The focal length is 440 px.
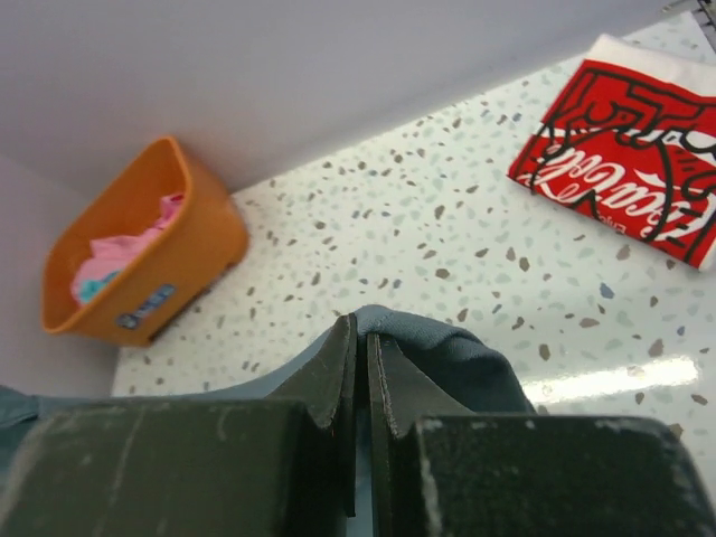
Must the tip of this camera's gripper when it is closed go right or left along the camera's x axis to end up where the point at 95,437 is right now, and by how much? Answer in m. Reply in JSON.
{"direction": "left", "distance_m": 0.019}

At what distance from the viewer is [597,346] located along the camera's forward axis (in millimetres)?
506

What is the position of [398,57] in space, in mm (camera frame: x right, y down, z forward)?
(51, -346, 695)

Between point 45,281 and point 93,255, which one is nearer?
point 45,281

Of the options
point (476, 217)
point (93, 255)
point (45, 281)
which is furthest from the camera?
point (93, 255)

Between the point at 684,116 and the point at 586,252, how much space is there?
0.185 meters

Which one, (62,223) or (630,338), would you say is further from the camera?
(62,223)

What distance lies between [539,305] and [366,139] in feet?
1.438

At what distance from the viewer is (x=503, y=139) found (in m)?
0.668

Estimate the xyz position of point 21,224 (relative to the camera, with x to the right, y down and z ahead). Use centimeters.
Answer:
(-67.4, -10.0, 84.9)

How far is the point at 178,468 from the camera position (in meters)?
0.031

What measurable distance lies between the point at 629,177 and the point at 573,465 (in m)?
0.574

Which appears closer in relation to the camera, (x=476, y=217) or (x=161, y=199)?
(x=476, y=217)

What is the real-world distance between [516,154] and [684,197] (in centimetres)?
23.4

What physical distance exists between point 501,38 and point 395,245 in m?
0.358

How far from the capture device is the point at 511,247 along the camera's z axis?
1.961 feet

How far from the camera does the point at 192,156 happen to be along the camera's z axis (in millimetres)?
862

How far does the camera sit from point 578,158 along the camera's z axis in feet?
1.805

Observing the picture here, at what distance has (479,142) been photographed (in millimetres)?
686

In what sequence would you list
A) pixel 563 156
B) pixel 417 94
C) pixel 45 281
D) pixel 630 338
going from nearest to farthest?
pixel 630 338
pixel 563 156
pixel 417 94
pixel 45 281

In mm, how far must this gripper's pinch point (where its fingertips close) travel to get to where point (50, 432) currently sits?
119

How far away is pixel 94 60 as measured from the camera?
0.681 meters

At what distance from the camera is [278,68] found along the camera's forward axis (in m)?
0.706

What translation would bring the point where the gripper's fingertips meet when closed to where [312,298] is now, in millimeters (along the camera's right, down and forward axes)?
(-87, 19, 573)

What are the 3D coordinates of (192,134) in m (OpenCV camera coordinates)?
(-0.328, -0.265, 0.825)

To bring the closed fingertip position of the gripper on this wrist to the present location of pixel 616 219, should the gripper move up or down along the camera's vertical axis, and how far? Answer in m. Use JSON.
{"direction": "up", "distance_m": 0.082}
